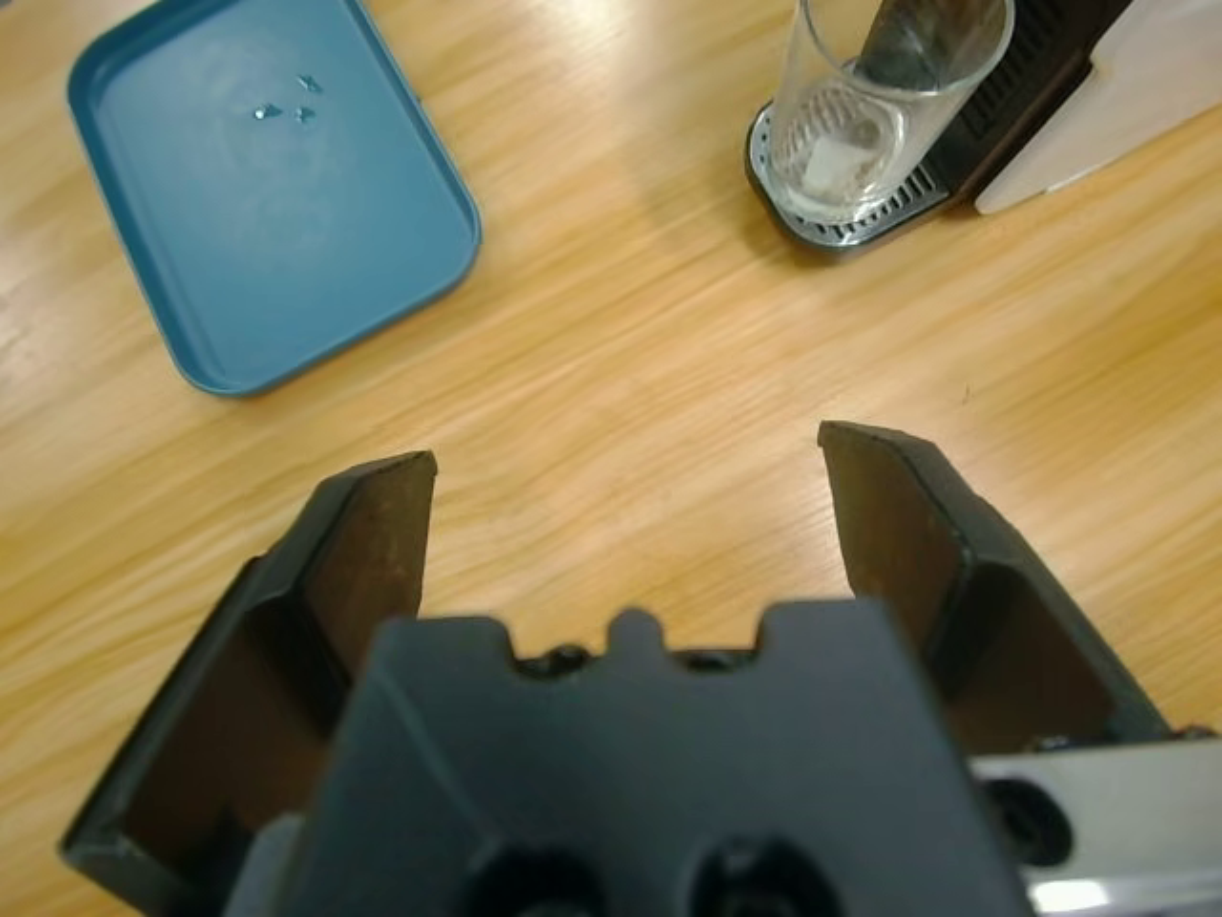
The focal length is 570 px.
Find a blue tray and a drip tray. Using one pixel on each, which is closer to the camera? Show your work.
Blue tray: pixel (291, 205), depth ≈ 29.8 cm
Drip tray: pixel (923, 190), depth ≈ 26.2 cm
Comparison: 26.2 < 29.8
Answer: drip tray
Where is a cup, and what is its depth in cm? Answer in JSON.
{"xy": [875, 104], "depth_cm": 19.1}
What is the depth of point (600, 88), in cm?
30.1
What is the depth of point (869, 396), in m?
0.280
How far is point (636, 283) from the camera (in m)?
0.290
